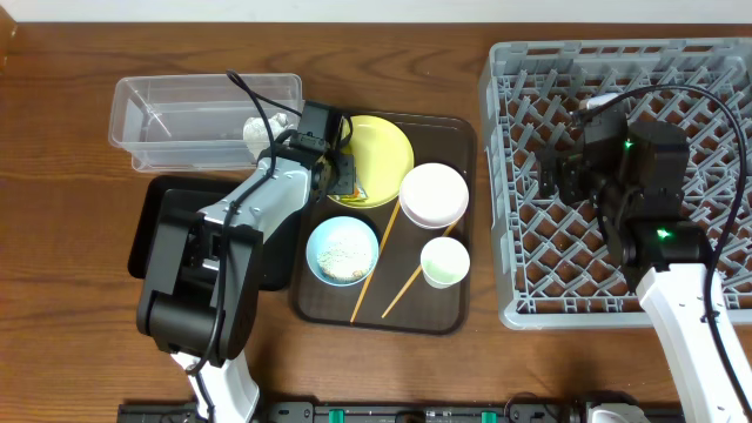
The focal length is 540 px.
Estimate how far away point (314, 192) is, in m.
0.707
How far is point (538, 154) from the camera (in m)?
0.691
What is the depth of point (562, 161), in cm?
66.9
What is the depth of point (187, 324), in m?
0.485
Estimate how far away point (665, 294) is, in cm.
49.7
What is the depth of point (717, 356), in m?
0.452
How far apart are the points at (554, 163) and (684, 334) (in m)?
0.278
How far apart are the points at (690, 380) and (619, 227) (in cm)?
16.2
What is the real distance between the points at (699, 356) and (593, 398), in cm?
26.6
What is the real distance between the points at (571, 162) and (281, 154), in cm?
36.2
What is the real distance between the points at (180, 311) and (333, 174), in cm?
37.0
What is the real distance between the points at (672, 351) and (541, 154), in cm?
28.9
